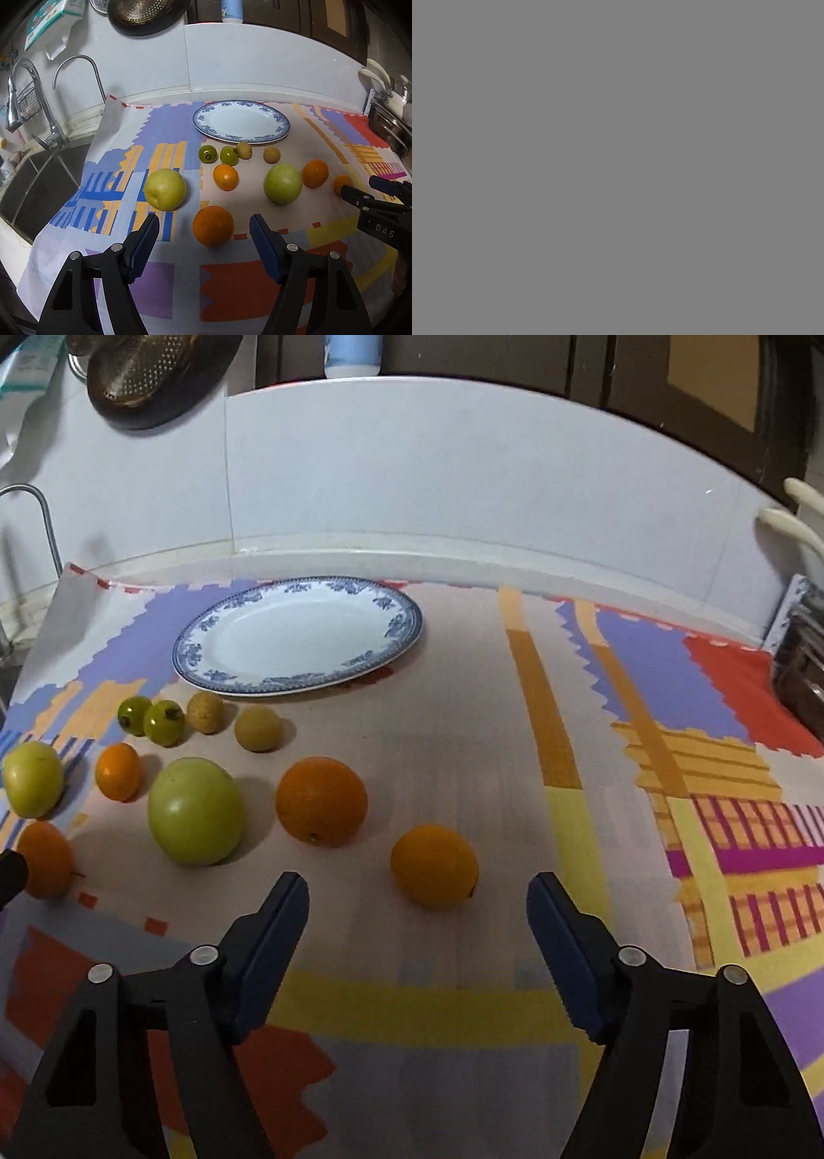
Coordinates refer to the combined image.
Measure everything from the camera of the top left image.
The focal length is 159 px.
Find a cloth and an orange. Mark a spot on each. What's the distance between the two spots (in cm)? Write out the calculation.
Cloth: at (232, 283), depth ≈ 12.3 cm
Orange: at (213, 229), depth ≈ 13.4 cm
Difference across the image ≈ 5.7 cm
Depth difference = 13.4 − 12.3 = 1.1 cm
Straight-line distance = √(difference across the image² + depth difference²) = √(5.7² + 1.1²) = 5.8 cm
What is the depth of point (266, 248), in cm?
7.8
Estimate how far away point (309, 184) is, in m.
0.186
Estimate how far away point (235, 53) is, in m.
0.326
